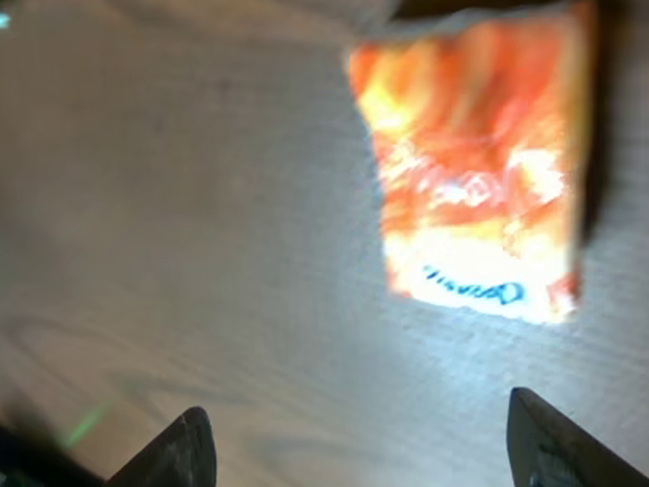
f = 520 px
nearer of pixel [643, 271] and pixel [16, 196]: Pixel [643, 271]
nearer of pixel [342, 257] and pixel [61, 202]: Pixel [342, 257]
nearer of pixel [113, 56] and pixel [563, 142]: Pixel [563, 142]
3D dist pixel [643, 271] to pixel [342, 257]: 9.6 centimeters
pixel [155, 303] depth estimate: 26.2 centimeters
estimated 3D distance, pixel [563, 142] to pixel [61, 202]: 23.2 centimeters
